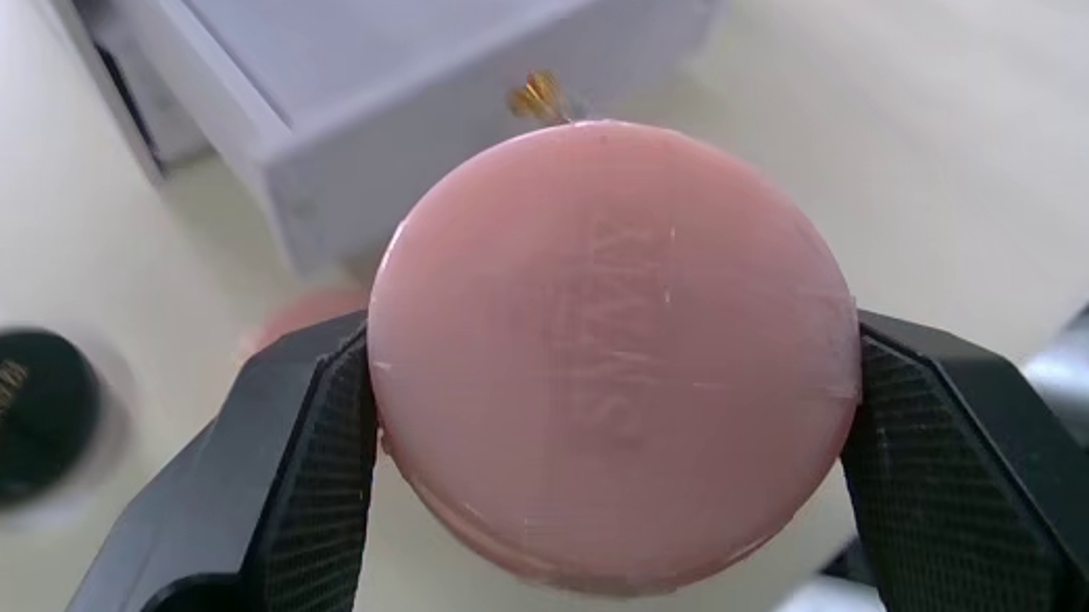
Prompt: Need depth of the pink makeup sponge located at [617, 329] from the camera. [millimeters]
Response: 81 mm

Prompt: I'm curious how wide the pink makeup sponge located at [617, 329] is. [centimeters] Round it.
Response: 5 cm

